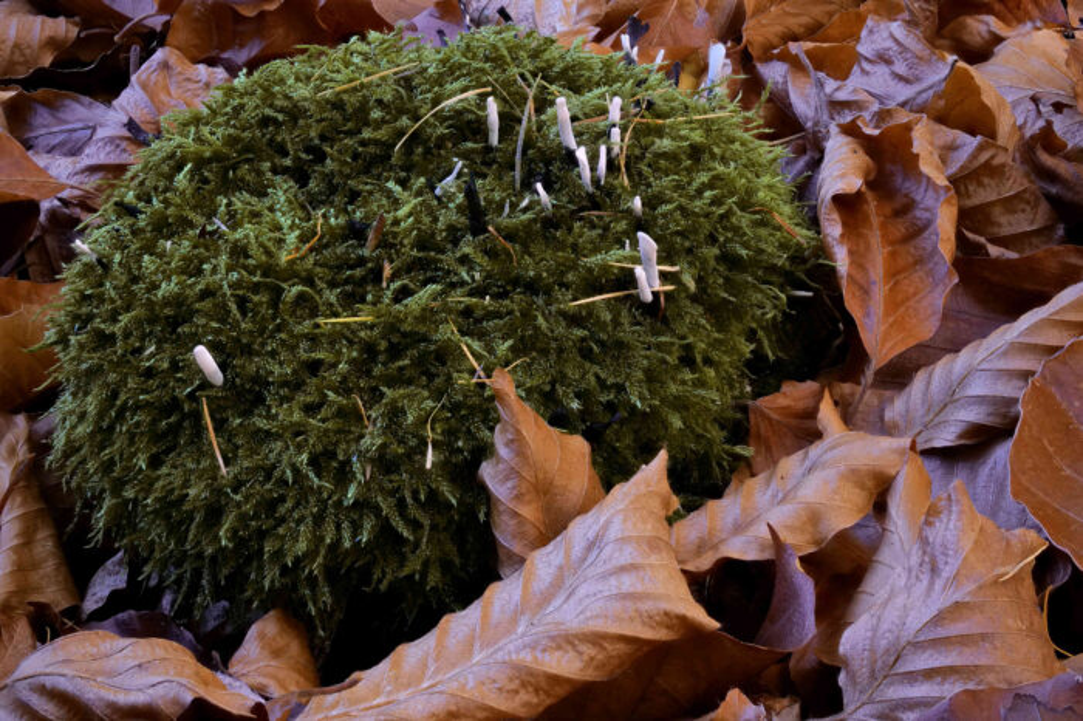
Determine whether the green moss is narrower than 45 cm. yes
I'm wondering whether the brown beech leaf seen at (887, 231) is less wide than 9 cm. yes
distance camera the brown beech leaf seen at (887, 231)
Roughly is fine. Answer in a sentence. The distance between the lens and the brown beech leaf seen at (887, 231) is 37 cm.
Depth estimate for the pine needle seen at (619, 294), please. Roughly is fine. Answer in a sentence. The distance between the camera and the pine needle seen at (619, 294) comes out to 33 cm.
